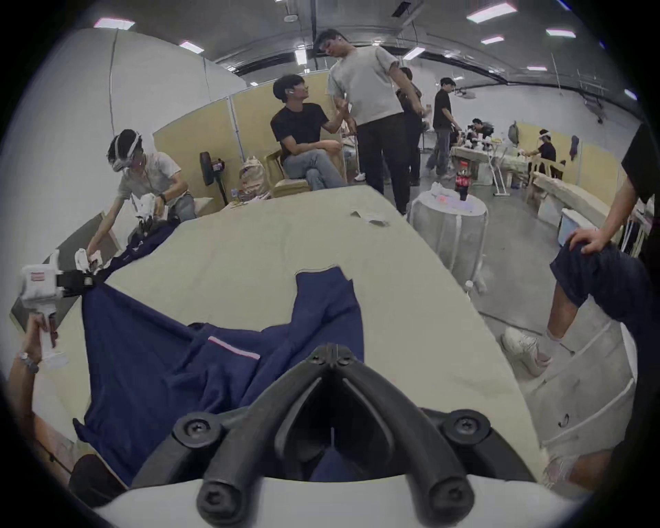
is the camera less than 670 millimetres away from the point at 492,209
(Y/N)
N
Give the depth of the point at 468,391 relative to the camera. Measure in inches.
6.9 inches
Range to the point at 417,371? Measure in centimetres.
21.7 centimetres
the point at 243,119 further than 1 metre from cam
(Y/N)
Y
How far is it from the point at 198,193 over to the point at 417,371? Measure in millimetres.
2294 millimetres
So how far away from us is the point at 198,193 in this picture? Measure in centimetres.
169.2 centimetres
